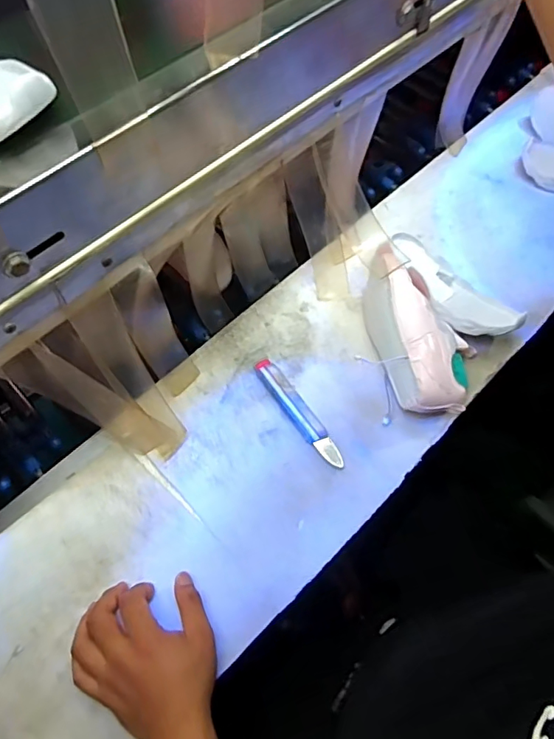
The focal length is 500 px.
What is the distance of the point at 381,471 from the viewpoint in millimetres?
581

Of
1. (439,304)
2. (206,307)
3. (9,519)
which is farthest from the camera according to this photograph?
(206,307)

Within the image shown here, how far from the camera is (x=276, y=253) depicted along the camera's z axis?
27.63 inches

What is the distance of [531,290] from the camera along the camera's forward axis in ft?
2.334

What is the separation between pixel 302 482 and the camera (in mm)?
580

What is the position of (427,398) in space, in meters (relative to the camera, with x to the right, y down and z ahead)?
(0.173, 0.034, 0.577)

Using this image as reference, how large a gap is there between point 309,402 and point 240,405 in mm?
87

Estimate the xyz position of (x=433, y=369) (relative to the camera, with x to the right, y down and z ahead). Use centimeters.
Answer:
(17.9, 0.0, 57.6)

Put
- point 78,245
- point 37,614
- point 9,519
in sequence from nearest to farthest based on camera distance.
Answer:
point 78,245 → point 37,614 → point 9,519

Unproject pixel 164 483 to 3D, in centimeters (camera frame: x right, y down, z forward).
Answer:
(-13.2, 13.3, 58.2)

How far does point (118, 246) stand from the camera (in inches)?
17.67

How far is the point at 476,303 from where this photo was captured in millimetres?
647

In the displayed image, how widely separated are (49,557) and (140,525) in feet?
0.329

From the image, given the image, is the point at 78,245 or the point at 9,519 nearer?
the point at 78,245

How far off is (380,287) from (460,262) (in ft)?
0.545

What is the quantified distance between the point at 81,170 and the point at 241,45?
0.600 feet

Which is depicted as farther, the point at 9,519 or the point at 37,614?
the point at 9,519

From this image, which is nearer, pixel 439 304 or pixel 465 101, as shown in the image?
pixel 439 304

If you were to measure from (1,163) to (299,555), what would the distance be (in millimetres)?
457

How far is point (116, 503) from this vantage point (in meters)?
0.569

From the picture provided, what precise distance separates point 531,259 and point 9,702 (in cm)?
84.0

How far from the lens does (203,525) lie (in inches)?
22.10

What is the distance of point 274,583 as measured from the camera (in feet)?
1.748
